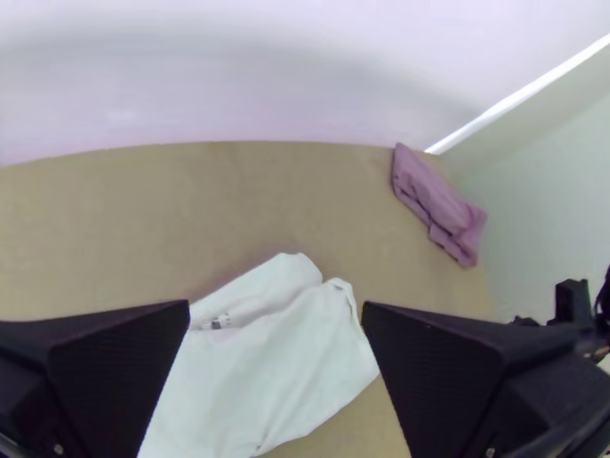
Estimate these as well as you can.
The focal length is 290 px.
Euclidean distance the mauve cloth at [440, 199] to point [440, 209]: 21 millimetres
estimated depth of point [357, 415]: 357 millimetres
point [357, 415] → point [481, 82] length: 805 millimetres
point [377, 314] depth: 99 millimetres
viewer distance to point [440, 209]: 569 millimetres
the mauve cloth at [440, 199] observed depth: 576 millimetres
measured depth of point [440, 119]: 773 millimetres
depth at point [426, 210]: 574 millimetres
